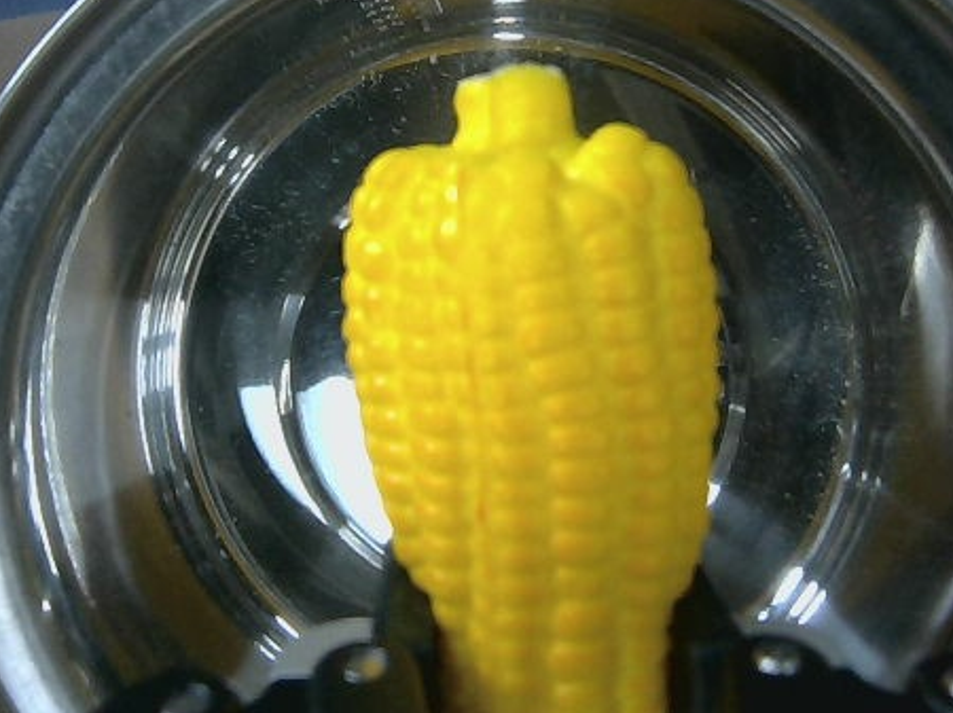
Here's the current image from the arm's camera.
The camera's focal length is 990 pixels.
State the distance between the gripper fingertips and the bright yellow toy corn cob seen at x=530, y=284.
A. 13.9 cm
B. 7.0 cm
B

